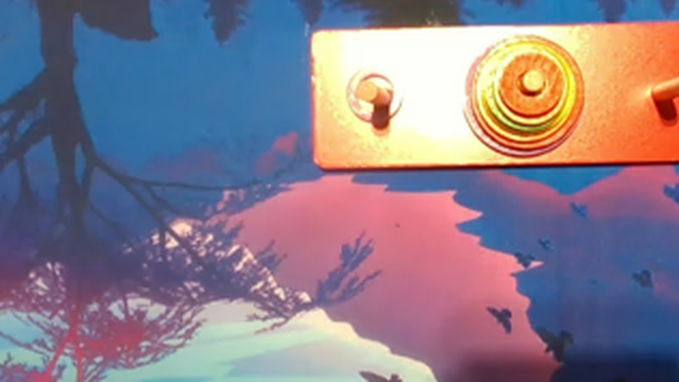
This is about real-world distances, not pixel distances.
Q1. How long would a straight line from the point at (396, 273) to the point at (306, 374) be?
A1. Approximately 6.0 centimetres.

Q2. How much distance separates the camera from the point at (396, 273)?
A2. 42.5 centimetres.

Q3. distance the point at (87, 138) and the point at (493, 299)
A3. I'd say 19.0 centimetres.

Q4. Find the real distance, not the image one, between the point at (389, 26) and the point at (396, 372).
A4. roughly 15.1 centimetres

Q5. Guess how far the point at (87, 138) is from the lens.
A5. Its depth is about 43.9 centimetres.

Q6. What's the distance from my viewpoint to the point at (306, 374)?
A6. The camera is 43.0 centimetres from the point at (306, 374).

